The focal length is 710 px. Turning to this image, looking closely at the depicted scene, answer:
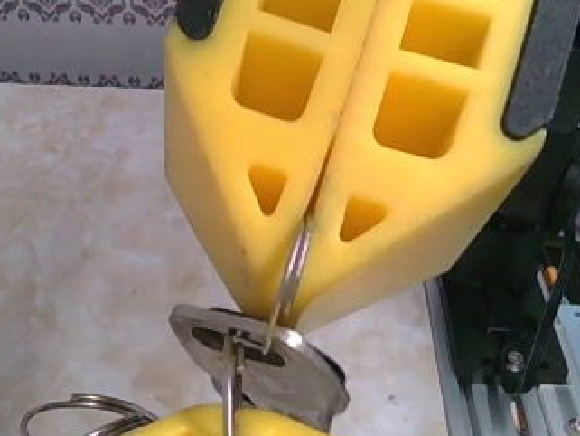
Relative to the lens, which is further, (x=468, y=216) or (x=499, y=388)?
(x=499, y=388)

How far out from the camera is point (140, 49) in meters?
0.78

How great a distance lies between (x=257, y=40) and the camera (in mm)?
93

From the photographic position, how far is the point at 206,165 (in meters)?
0.09

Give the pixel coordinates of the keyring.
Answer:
(293,263)

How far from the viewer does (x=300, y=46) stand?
0.09 meters

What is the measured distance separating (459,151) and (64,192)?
0.55 m

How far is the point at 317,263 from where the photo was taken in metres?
0.09

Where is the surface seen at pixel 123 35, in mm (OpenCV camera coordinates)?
(-184, -201, 765)

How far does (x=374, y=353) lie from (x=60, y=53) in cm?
51.6

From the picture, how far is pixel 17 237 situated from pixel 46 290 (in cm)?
6.7

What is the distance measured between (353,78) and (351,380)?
394 millimetres

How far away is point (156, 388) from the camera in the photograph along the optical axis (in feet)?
1.48

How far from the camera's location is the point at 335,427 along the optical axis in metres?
0.44

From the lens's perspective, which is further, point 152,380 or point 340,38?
point 152,380

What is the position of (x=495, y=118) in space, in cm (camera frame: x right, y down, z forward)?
(2.6, -1.3, 9.3)

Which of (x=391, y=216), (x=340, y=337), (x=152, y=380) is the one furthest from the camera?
(x=340, y=337)

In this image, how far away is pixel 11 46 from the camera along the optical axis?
77.7 cm
